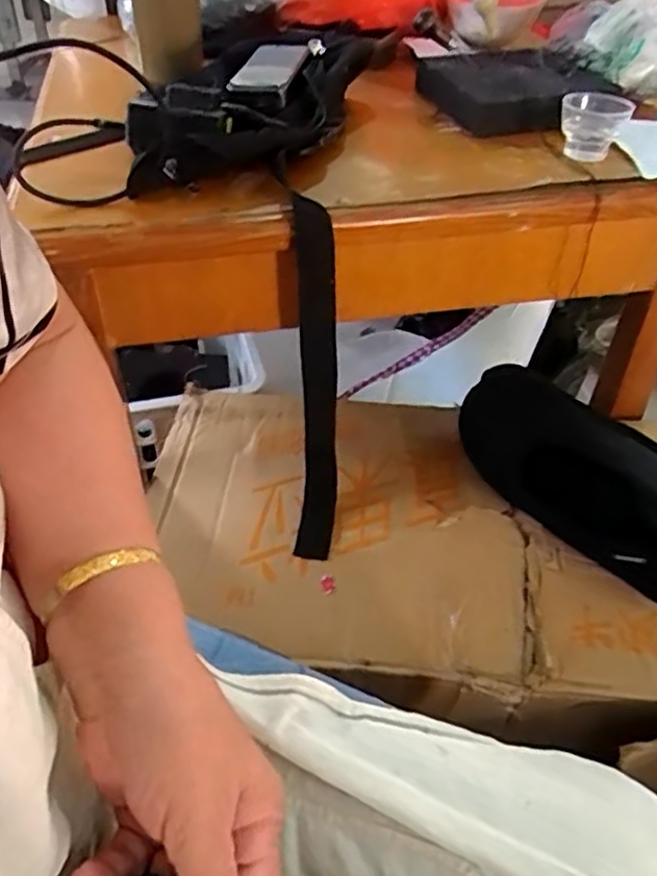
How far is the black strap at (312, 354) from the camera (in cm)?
56.4
